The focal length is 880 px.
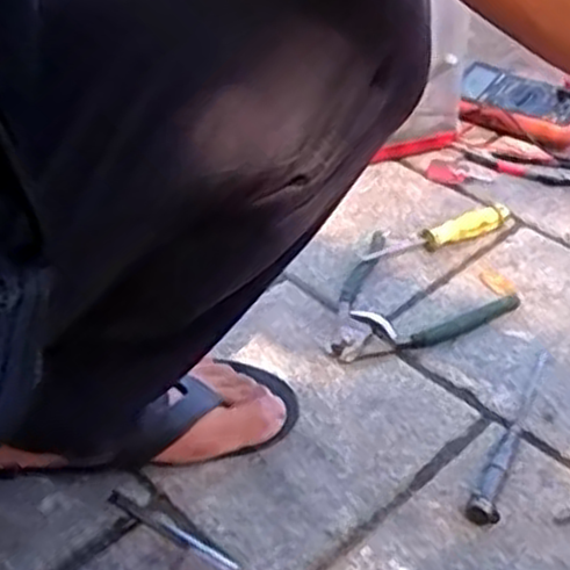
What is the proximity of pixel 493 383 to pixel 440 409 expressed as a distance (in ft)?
0.184

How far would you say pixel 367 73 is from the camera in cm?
40.1

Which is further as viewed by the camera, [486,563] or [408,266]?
[408,266]

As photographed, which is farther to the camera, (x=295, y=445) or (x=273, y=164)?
(x=295, y=445)

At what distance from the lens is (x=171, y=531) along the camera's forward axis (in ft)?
2.109

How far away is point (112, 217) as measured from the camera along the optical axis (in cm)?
38.8

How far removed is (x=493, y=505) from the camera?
649 mm

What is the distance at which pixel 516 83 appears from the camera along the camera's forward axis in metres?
1.045

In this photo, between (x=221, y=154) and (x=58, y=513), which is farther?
(x=58, y=513)

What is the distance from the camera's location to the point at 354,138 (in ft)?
1.378

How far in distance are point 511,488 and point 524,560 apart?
61 mm

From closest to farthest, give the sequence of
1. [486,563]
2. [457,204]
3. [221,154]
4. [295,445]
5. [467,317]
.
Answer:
[221,154]
[486,563]
[295,445]
[467,317]
[457,204]

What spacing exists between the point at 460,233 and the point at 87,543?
0.468 metres

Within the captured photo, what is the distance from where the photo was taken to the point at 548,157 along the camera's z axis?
1.006 m

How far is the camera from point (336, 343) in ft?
2.560

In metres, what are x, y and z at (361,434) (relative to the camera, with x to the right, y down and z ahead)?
(0.062, 0.120, 0.715)

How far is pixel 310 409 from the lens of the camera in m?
0.735

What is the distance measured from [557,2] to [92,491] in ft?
1.665

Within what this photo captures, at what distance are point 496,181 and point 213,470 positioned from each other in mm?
491

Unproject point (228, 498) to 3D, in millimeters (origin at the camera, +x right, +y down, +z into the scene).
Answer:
(-42, 159, 669)

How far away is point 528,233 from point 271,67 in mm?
594

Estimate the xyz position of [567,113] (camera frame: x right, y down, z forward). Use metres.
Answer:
(0.336, -0.205, 1.024)

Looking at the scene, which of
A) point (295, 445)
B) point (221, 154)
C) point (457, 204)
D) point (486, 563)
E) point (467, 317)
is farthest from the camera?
point (457, 204)
